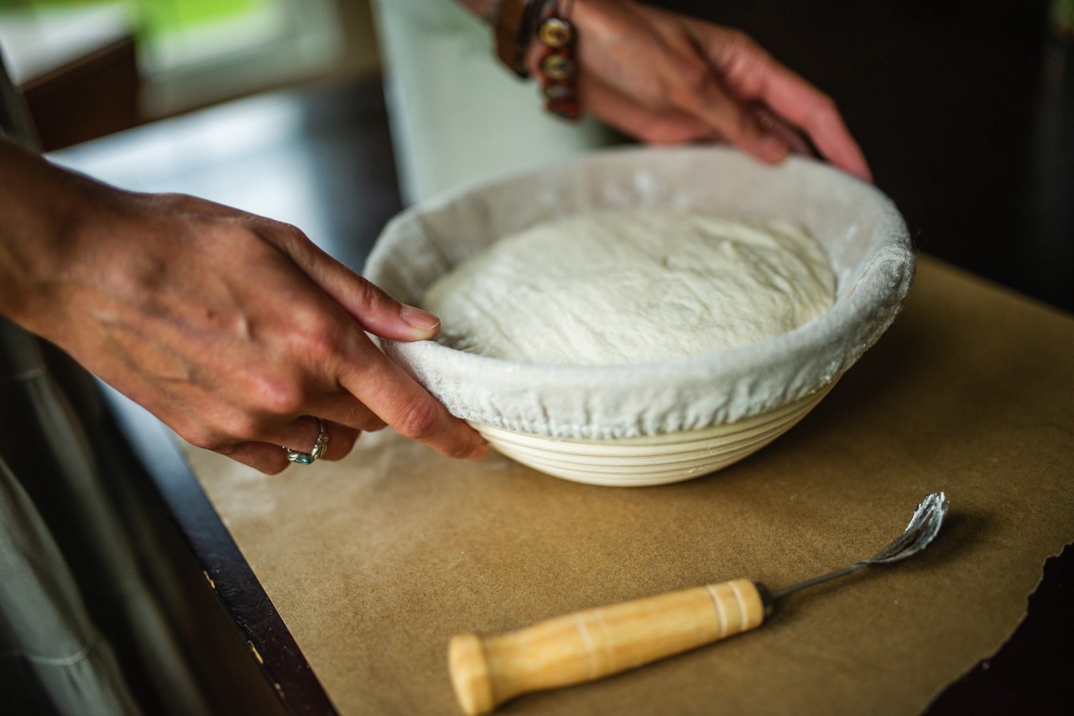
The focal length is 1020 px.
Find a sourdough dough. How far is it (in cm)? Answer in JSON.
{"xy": [632, 289], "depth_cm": 45.4}
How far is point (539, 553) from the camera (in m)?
0.432
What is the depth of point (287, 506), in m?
0.481
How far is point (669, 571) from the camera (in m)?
0.413
